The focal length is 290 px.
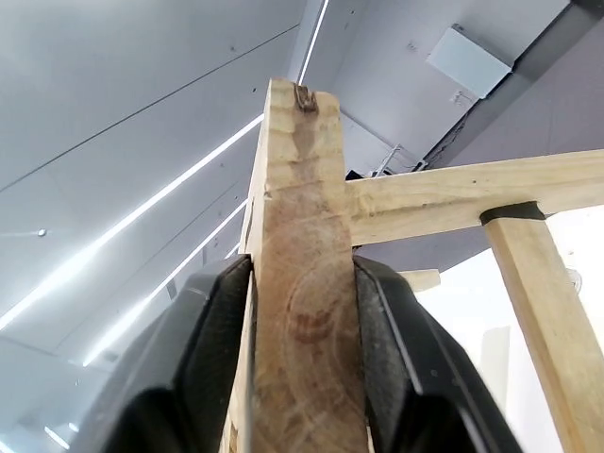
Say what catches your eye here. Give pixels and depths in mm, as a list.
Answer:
- crossbar [444, 193]: 121 mm

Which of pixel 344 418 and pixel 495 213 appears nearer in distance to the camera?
pixel 344 418

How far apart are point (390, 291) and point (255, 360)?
4.0cm

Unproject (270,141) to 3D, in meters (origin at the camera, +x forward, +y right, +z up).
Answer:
(0.109, -0.012, 0.039)

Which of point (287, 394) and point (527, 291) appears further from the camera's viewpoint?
point (527, 291)

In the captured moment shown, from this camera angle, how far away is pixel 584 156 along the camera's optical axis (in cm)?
13.8

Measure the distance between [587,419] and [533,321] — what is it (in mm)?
39

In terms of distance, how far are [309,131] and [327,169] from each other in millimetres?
19

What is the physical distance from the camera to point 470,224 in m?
0.141

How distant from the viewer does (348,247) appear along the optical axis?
0.313ft

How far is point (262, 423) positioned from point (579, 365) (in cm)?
12.7

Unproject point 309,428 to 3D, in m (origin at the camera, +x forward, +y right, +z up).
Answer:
(0.075, 0.002, -0.049)

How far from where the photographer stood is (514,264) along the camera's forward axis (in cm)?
12.8

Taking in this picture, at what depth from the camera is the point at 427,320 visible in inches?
2.54

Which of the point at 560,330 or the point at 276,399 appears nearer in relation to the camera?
the point at 276,399

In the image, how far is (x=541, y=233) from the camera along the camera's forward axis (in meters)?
0.134

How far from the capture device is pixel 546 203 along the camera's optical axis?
5.50 inches

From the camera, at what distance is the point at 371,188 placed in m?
0.118
